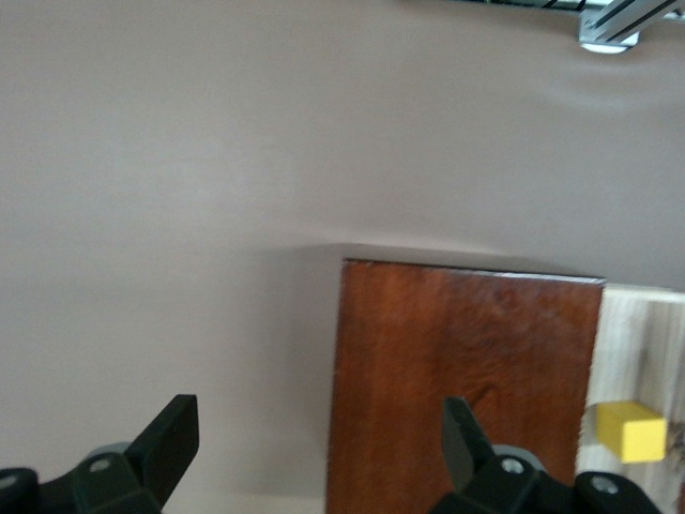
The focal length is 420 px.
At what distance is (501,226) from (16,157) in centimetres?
71.1

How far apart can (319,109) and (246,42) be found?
5.41 inches

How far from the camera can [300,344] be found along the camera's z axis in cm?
62.7

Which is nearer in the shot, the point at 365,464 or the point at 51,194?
the point at 365,464

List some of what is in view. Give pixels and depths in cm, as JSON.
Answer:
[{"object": "block", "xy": [632, 431], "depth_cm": 46.9}]

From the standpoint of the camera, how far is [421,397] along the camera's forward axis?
0.415 m

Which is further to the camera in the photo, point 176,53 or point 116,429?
point 116,429

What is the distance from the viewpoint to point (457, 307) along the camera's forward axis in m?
0.405

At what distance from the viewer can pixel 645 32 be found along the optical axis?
0.580 meters

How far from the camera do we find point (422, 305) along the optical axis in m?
0.404

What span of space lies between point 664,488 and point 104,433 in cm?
76.3

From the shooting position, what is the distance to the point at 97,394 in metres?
0.634

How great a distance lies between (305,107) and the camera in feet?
1.929

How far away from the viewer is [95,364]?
62.9 centimetres

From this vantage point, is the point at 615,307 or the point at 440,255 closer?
the point at 615,307

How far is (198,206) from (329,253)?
0.202 metres

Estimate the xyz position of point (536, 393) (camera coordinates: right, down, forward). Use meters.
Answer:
(0.192, 0.133, 0.415)

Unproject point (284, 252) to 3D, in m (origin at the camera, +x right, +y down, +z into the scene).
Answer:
(-0.091, -0.014, 0.611)
